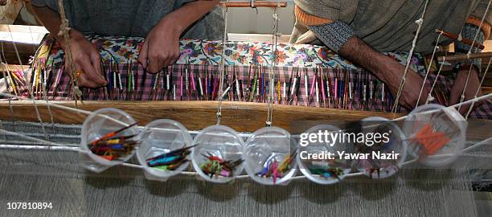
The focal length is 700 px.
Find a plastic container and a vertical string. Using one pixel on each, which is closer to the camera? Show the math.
Plastic container: at (100, 129), depth ~ 116.7 cm
Vertical string: at (222, 63), depth ~ 135.4 cm
Comparison: 116.7 < 135.4
Closer: plastic container
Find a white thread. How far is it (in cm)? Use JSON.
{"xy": [428, 69], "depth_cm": 130.5}
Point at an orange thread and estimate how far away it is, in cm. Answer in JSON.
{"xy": [431, 139], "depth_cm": 116.3}
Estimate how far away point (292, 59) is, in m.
1.69
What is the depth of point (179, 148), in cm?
116.5
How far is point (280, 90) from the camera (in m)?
1.62
